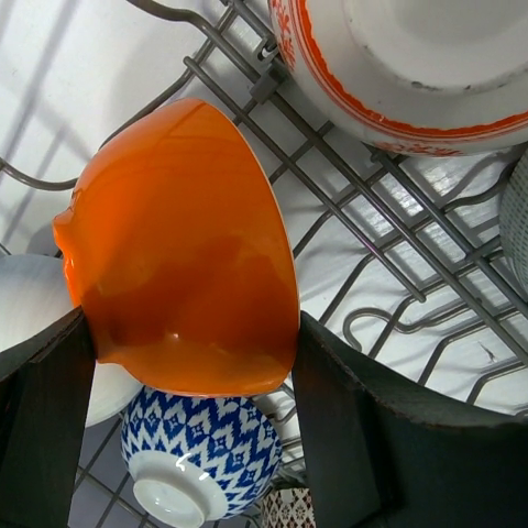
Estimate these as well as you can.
<question>Suppose the white round bowl at <20, 296> moved straight down the image without any sideways drift. Would it end up in the right half of the frame?
A) no B) yes</question>
<answer>A</answer>
<question>To put the orange bowl at <171, 237> at the image centre by sliding the object itself, should it move left or right?
A) right B) left</question>
<answer>A</answer>
